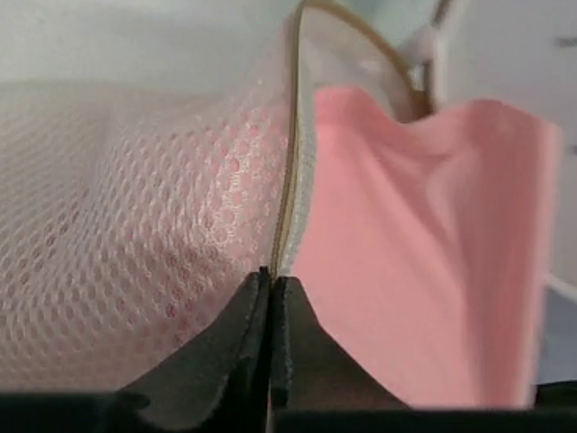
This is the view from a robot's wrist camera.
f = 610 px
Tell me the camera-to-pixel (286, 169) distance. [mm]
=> Its depth is about 158 mm.
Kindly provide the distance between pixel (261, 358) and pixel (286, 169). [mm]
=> My estimate is 70 mm.
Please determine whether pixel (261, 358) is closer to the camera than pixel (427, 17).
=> Yep
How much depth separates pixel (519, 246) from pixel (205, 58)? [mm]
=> Roughly 155 mm.
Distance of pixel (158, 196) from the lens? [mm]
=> About 157 mm.
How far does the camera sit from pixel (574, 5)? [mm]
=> Close to 202 mm.
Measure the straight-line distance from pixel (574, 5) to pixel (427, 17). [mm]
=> Roughly 439 mm in a straight line.
